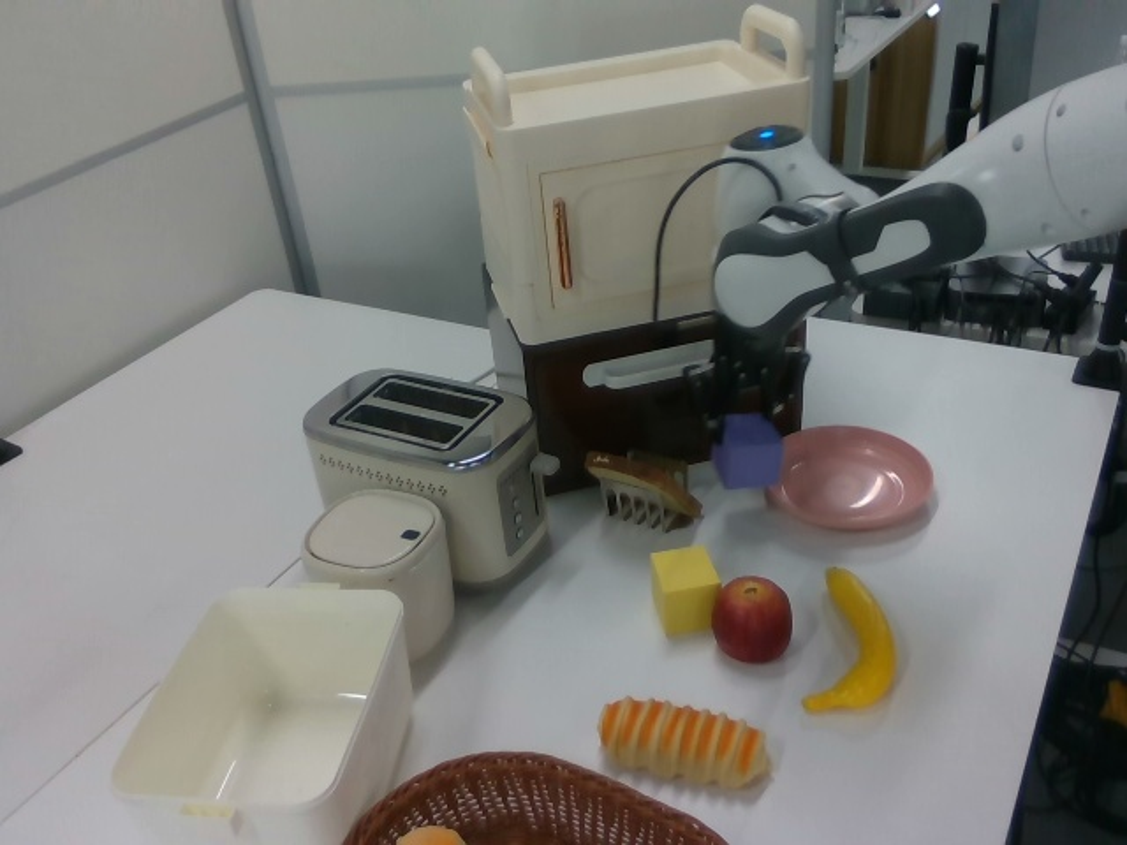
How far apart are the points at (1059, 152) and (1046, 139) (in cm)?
1.4
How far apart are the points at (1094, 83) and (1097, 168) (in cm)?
6.0
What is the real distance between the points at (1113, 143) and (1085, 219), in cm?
6.0
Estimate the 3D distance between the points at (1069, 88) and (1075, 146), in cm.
5.1
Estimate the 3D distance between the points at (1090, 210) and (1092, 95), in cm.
7.5
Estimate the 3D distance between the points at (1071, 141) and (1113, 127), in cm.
2.8
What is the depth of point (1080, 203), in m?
0.728
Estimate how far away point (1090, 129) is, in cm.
70.4
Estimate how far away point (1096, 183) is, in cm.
71.2
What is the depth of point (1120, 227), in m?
0.742
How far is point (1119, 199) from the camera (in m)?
0.711
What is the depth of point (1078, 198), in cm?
72.6
